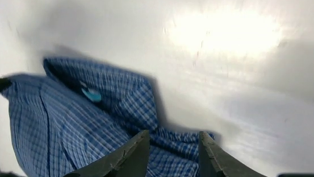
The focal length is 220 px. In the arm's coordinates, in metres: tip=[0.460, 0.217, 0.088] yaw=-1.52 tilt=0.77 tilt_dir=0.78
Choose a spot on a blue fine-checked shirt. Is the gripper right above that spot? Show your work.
Blue fine-checked shirt: at (63, 126)
Where the gripper would land: (214, 110)
Offset right in the image ≈ -0.145 m
Offset up in the image ≈ -0.029 m
Image right, in the arm's axes = (cos(yaw), sin(yaw)) = (cos(-1.52), sin(-1.52)) = (0.051, -0.999)
Image up, in the arm's axes = (-sin(yaw), cos(yaw)) = (0.999, 0.051)
Move = offset right × image right + offset up × image up = -0.145 × (0.051, -0.999) + (-0.029) × (0.999, 0.051) = (-0.036, 0.143) m
New position = tip + move = (0.460, 0.217) + (-0.036, 0.143) = (0.424, 0.360) m
Length of the move = √((-0.036)² + 0.143²) = 0.147 m
Lined up (within 0.02 m)? 0.147 ≥ 0.02, so no
